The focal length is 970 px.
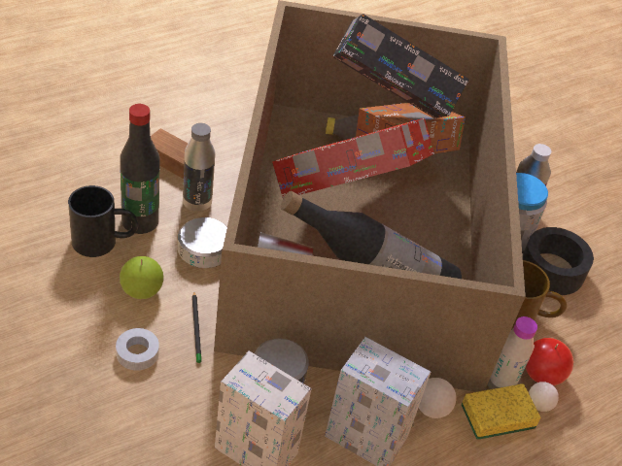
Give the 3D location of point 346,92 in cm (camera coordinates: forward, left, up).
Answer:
(179.0, -6.5, 25.9)

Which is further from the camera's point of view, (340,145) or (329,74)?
(329,74)

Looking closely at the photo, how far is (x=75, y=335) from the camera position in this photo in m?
1.408

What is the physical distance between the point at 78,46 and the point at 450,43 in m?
0.720

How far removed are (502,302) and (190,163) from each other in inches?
21.80

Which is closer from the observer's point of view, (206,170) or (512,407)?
(512,407)

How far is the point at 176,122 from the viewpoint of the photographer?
1760mm

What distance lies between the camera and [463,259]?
63.16 inches

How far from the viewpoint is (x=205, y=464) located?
4.229 ft

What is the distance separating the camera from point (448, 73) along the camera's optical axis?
5.079 ft

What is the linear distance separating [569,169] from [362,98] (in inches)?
15.99

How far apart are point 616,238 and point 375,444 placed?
0.658 metres

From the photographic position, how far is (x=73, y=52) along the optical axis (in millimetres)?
1865

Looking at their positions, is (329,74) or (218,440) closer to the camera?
(218,440)

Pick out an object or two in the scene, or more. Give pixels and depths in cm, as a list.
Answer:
- bottle (140, 173): 146.6 cm
- can (201, 242): 151.7 cm

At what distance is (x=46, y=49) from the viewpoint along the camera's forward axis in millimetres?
1861

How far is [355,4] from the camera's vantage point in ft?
6.896

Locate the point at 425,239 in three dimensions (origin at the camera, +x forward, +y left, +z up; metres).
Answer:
(1.627, -0.191, -0.011)
